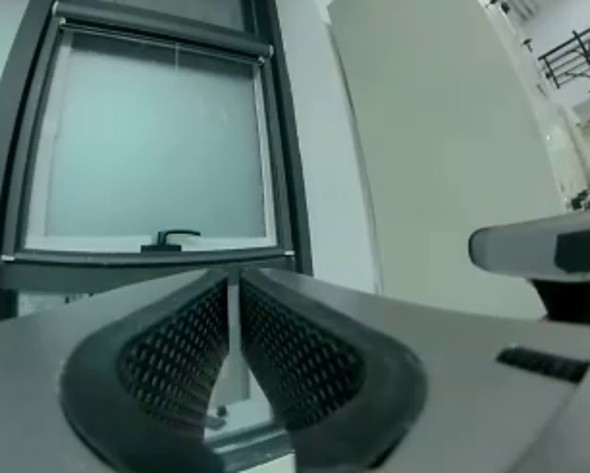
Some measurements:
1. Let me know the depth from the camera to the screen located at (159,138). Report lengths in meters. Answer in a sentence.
Looking through the camera, the screen located at (159,138) is about 0.823 m away.
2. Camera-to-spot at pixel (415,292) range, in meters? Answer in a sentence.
The spot at pixel (415,292) has a depth from the camera of 0.689 m.
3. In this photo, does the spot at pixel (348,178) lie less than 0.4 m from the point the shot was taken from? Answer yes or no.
No
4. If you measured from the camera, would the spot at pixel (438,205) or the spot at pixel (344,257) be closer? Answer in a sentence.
Of the spot at pixel (438,205) and the spot at pixel (344,257), nearest the camera position is the spot at pixel (438,205).
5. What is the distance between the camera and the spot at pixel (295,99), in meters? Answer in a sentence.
The spot at pixel (295,99) has a depth from the camera of 1.001 m.
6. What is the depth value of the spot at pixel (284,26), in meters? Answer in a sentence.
The camera is separated from the spot at pixel (284,26) by 0.999 m.
